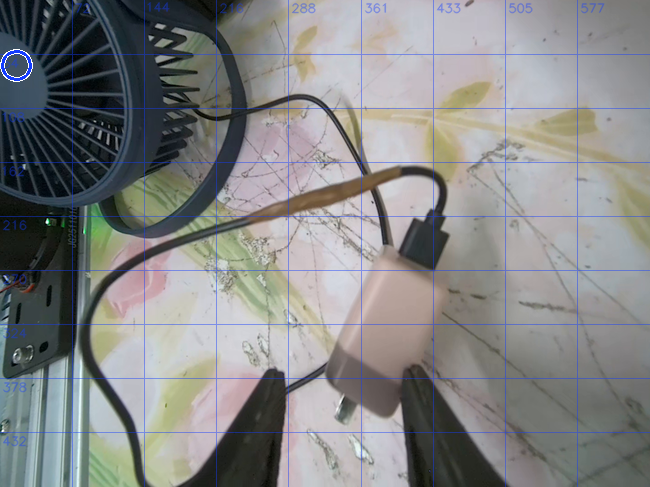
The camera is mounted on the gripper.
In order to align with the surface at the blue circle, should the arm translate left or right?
left
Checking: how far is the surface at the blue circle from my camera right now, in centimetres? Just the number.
15.0
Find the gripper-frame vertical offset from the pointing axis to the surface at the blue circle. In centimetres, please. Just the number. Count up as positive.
8.1
